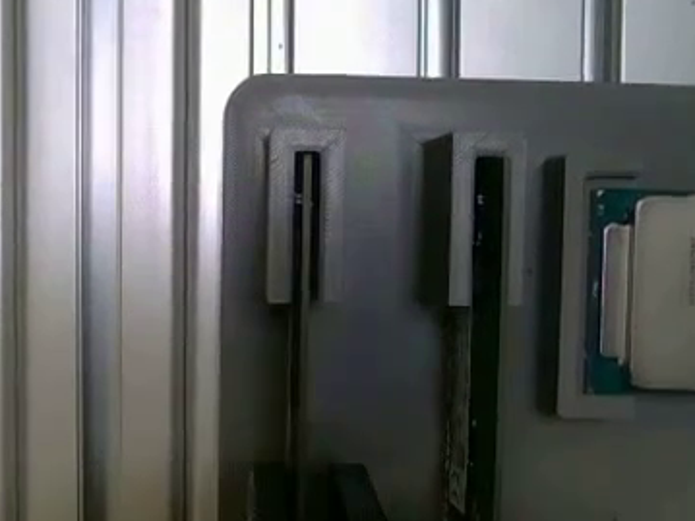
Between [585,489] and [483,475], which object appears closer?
[483,475]

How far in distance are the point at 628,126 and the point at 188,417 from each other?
0.402 feet

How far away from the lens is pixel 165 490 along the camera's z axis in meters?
0.17

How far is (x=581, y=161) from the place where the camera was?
174mm

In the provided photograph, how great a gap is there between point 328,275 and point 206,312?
36 millimetres

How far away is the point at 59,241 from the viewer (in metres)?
0.17

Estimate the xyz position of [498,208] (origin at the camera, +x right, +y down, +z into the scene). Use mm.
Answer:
(30, -11, 157)

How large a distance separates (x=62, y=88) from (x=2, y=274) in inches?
1.77

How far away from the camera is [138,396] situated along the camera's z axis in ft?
0.57

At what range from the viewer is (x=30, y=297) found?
16.8 centimetres

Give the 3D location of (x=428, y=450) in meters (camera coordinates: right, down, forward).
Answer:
(0.018, 0.044, 0.180)

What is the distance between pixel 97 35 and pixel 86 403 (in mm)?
86

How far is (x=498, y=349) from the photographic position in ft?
0.51

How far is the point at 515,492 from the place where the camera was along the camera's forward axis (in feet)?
0.60

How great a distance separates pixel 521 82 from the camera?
0.594ft

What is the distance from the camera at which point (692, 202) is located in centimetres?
17.3

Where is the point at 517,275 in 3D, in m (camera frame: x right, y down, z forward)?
(0.034, 0.003, 0.159)

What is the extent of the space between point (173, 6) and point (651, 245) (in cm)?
11.8

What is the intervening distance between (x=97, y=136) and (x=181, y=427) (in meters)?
0.07

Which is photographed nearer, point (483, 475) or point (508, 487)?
point (483, 475)
